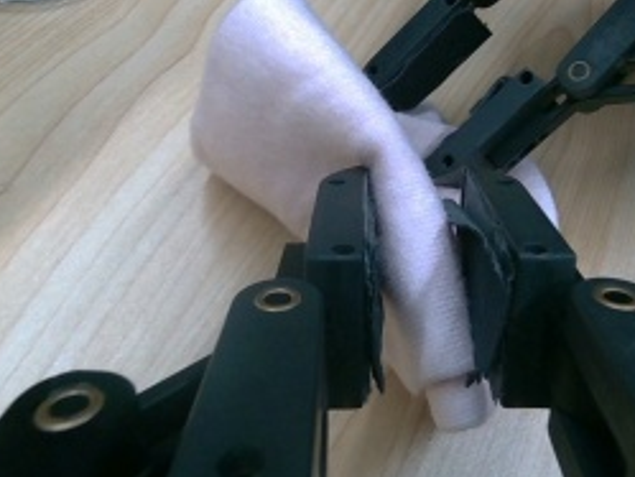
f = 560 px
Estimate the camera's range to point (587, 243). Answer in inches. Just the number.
6.1
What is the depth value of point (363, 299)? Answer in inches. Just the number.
2.7
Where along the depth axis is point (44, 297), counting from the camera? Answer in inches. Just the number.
5.4
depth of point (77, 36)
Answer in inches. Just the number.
7.3
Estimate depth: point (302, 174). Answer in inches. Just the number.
4.2
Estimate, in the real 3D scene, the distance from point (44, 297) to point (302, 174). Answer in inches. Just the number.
2.9
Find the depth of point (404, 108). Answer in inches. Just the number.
6.5
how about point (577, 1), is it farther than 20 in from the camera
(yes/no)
no
